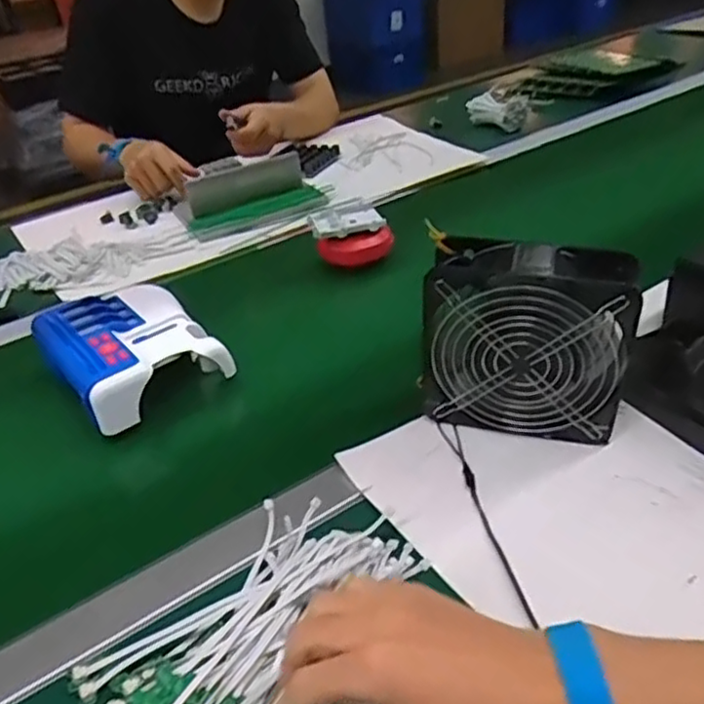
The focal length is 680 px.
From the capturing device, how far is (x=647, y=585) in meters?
0.434

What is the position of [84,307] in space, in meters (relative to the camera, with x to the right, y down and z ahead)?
(-0.270, -0.045, 0.684)

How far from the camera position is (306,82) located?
1285 mm

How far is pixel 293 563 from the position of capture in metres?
0.454

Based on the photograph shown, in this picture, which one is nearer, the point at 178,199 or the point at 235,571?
the point at 235,571

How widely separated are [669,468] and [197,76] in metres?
1.055

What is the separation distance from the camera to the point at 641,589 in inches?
17.02

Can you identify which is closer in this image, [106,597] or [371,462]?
[106,597]

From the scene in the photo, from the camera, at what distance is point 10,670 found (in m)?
0.429

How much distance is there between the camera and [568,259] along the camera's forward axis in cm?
48.6

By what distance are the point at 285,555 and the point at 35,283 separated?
0.558m

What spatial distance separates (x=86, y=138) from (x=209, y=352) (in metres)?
0.713

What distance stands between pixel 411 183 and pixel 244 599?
68.9 cm

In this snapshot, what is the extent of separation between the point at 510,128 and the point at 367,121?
294 millimetres

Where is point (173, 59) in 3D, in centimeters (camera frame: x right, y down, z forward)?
(-31.7, -51.8, 120.3)

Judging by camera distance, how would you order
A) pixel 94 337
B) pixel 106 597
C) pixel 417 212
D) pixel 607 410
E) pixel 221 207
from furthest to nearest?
pixel 417 212 → pixel 221 207 → pixel 94 337 → pixel 607 410 → pixel 106 597

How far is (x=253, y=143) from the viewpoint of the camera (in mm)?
1018

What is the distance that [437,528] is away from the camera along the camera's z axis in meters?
0.477

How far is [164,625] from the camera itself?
438 mm

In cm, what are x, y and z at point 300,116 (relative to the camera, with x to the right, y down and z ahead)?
(-9.7, -44.7, 128.9)

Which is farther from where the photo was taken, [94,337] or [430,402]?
[94,337]

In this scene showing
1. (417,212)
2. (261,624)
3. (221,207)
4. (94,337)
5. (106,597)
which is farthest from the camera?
(417,212)

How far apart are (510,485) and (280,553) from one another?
176 mm
